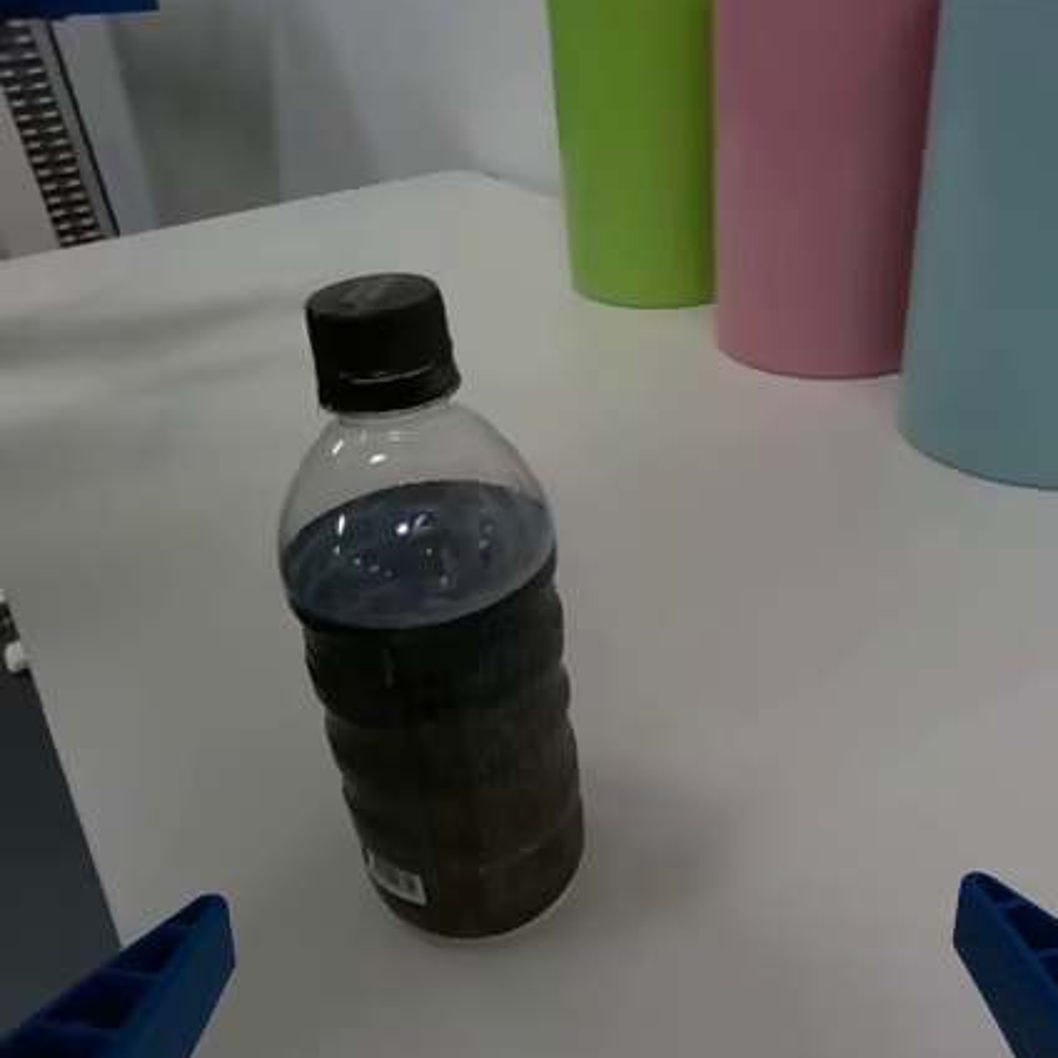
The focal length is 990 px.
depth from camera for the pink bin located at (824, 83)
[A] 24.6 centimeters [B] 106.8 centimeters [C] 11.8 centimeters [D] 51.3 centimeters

D

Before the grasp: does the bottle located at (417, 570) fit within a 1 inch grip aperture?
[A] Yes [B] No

B

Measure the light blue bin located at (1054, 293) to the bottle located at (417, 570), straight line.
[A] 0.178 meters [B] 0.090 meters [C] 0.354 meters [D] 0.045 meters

C

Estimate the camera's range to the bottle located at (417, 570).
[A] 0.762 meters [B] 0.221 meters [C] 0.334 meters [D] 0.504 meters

B

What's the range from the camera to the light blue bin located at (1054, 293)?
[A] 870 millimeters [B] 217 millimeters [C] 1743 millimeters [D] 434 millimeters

D

